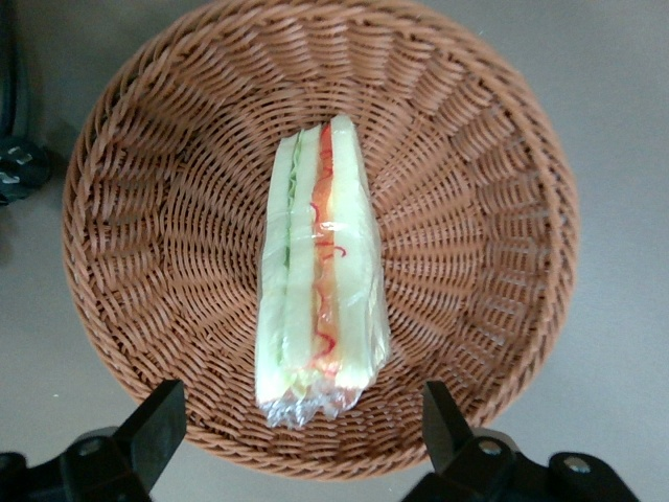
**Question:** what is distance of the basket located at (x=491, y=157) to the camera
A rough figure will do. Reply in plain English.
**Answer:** It's roughly 9 inches from the lens.

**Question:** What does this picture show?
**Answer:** A sandwich in clear plastic wrapping lies in a round brown woven basket on a grey surface, with black gripper fingers at the bottom edge.

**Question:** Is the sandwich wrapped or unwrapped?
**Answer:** It is wrapped in clear plastic.

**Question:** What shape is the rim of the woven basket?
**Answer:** The rim is round.

